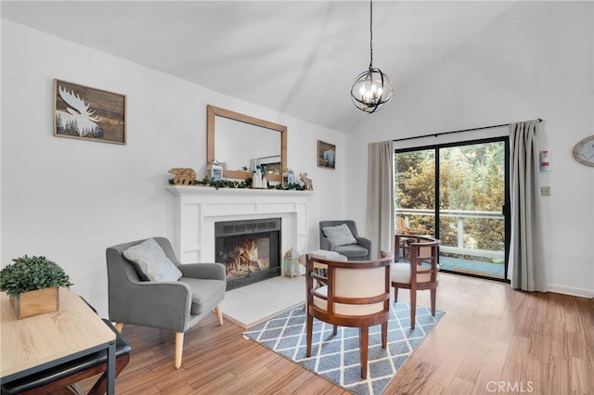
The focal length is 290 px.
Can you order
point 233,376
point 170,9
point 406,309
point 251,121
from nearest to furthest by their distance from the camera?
1. point 233,376
2. point 170,9
3. point 406,309
4. point 251,121

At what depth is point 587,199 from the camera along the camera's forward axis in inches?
138

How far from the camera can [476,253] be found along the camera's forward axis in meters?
4.41

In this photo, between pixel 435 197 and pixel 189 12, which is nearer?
pixel 189 12

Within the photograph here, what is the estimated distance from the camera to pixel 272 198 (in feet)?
13.7

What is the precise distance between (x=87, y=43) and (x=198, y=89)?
1088 millimetres

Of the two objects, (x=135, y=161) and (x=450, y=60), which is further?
(x=450, y=60)

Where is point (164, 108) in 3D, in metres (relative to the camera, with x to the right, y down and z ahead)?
(-1.41, -0.95, 3.09)

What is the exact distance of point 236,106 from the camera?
3.82 meters

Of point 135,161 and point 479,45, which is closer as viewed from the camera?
point 135,161

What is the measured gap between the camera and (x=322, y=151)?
523 cm

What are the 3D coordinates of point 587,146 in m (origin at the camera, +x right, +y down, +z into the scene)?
(3.51, -0.62, 3.51)

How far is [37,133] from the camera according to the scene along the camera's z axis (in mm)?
2342

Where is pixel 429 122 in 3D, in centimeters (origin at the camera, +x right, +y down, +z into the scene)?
(216, -122, 473)

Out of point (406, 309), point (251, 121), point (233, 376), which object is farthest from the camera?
point (251, 121)

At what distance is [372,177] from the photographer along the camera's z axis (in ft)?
17.3

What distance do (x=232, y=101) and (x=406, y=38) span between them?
2444 millimetres

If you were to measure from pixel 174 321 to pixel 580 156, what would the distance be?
4.79m

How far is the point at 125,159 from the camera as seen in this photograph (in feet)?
9.22

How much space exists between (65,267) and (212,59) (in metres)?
2.43

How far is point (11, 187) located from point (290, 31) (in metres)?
2.88

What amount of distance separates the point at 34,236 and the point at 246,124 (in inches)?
99.1

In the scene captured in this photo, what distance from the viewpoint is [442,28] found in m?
3.81
